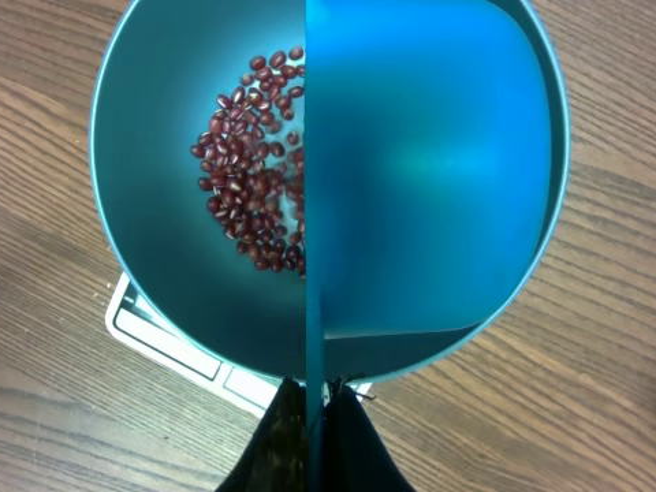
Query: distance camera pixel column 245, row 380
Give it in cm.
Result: 25.3 centimeters
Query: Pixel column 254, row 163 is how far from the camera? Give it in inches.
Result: 8.2 inches
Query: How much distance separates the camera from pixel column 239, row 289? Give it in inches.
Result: 7.9 inches
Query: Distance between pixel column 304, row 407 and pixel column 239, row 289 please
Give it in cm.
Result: 12.9 centimeters
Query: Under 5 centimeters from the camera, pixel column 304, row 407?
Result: Nope
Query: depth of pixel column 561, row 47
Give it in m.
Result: 0.240 meters
